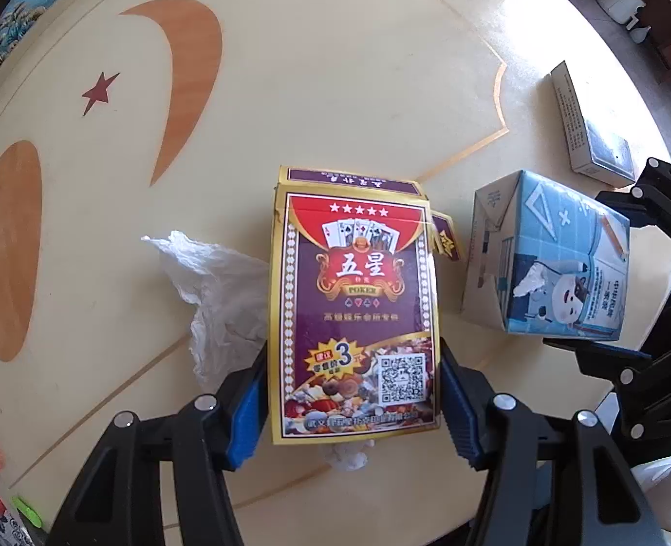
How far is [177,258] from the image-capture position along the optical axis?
11.8 centimetres

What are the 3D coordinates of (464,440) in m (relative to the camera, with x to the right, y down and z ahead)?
(0.036, 0.048, 0.070)

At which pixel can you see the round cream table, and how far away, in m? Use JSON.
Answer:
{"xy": [308, 80], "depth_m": 0.139}

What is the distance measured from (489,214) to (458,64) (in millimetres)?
108

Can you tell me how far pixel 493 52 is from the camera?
0.469 ft

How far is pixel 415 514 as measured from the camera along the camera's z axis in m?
0.143

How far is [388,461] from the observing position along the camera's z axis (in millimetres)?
142

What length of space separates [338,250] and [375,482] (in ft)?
0.450

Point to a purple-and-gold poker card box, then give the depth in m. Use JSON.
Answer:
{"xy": [352, 308], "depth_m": 0.097}

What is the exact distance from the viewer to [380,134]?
14.1 cm

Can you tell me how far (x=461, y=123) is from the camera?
0.142 meters

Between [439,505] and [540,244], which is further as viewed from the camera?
[439,505]

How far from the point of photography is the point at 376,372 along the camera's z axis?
93 millimetres

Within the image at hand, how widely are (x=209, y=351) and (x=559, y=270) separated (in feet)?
0.492

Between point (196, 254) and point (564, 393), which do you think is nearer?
point (196, 254)

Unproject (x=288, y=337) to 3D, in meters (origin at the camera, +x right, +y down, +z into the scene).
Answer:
(-0.015, 0.020, 0.091)

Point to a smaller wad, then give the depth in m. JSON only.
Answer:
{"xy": [349, 458], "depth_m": 0.115}

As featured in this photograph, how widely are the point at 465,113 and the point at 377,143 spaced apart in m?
0.059

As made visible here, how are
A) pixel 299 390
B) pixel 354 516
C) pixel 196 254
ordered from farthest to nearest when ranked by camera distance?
pixel 354 516, pixel 196 254, pixel 299 390

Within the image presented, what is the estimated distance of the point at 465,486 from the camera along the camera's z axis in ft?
0.474
